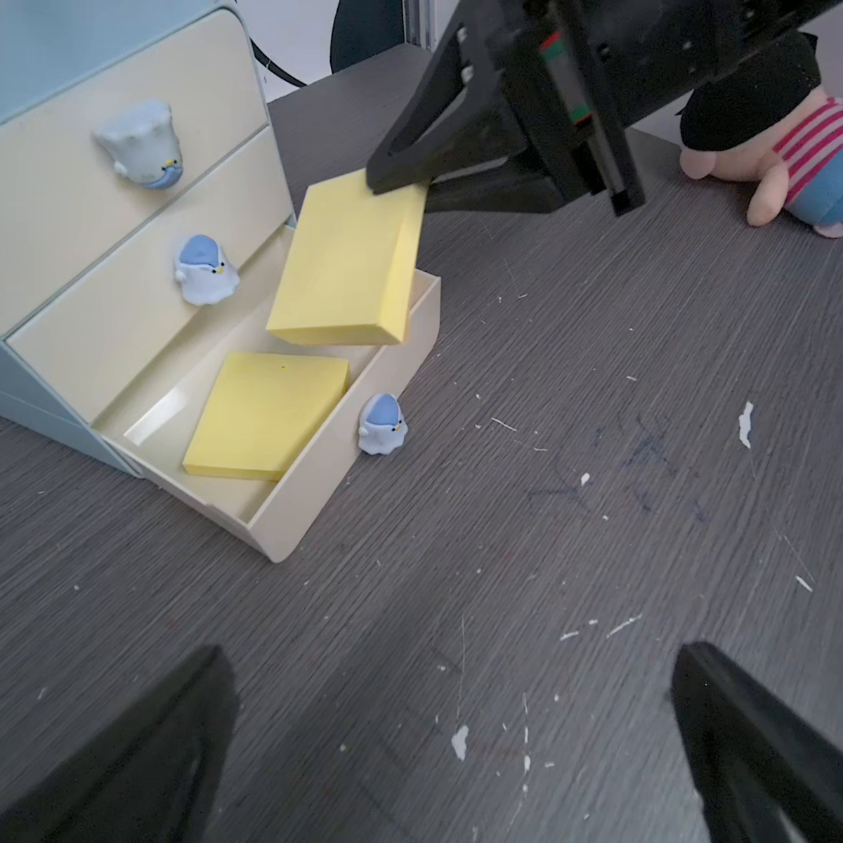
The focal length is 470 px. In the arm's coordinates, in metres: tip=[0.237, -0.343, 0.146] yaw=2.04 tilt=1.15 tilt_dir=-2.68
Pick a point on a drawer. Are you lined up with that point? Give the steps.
Drawer: pixel (64, 218)
Spot straight below the gripper: (439, 744)
Error right in the image ≈ -0.146 m
Error up in the image ≈ 0.148 m
Image right, in the arm's axes = (cos(yaw), sin(yaw)) = (cos(2.04), sin(2.04)) = (-0.452, 0.892)
Image up, in the arm's axes = (-sin(yaw), cos(yaw)) = (-0.892, -0.452)
Move = error right × image right + error up × image up = -0.146 × (-0.452, 0.892) + 0.148 × (-0.892, -0.452) = (-0.066, -0.197) m
New position = tip + move = (0.237, -0.343) + (-0.066, -0.197) = (0.171, -0.540) m
Distance to move = √((-0.066)² + (-0.197)²) = 0.208 m
Lined up (within 0.02 m)? 0.208 ≥ 0.02, so no
